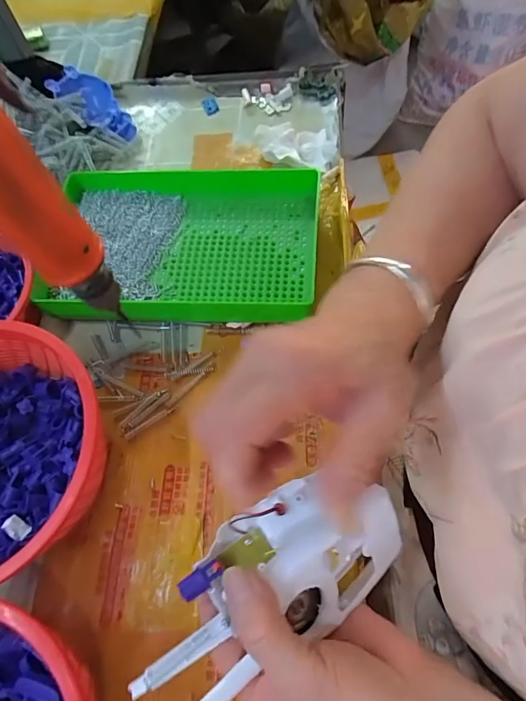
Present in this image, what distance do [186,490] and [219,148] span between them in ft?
1.17

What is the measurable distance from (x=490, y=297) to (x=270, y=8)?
1456 millimetres

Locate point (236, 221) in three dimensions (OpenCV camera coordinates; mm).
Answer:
(-25, -121, 423)

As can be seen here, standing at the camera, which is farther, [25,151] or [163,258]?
[163,258]

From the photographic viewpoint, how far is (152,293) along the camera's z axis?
0.39m

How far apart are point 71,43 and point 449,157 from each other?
0.63 m

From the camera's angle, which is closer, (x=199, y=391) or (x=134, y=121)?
(x=199, y=391)

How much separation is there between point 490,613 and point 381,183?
4.496 ft

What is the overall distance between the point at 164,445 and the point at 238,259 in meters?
0.18

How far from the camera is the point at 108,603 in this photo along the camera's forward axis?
0.29m

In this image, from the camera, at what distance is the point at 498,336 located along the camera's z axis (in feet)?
0.66

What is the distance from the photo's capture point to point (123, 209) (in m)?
0.43

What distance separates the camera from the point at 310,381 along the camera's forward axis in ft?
0.60

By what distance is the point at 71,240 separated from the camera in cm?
20.8

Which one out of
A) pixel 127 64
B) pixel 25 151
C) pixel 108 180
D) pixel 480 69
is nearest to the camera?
pixel 25 151

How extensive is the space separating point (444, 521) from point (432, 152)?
0.23 meters

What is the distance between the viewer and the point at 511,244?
22.6 cm

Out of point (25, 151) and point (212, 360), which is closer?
point (25, 151)

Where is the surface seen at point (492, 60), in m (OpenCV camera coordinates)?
(0.616, -0.769, 1.207)

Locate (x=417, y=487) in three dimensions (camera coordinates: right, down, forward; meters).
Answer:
(0.097, 0.087, 0.262)

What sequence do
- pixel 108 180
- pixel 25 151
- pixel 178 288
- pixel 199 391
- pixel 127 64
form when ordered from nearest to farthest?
pixel 25 151 < pixel 199 391 < pixel 178 288 < pixel 108 180 < pixel 127 64

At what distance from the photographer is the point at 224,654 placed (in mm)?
224

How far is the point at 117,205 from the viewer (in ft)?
1.43
